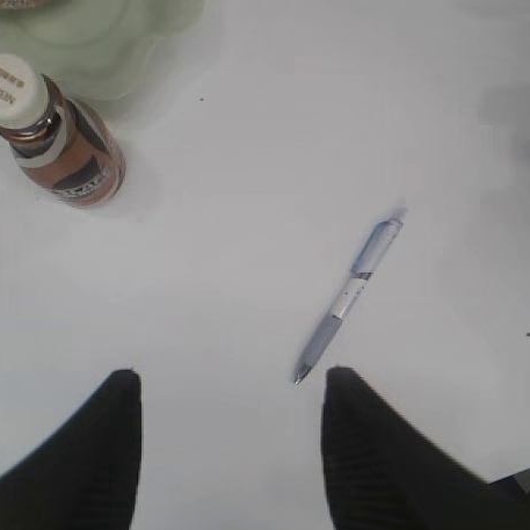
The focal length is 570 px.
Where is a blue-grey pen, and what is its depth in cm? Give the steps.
Pixel: (386, 231)
Endpoints: (294, 379), (399, 210)
Size in pixels = √((399 - 294)² + (379 - 210)²) = 199 px
Physical size ≈ 14.5 cm
Distance = focal length · physical size / size in pixels = 570 · 14.5 / 199 = 41.5 cm
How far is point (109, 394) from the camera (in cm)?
10.4
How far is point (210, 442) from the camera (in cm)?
40.8
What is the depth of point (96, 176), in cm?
35.8
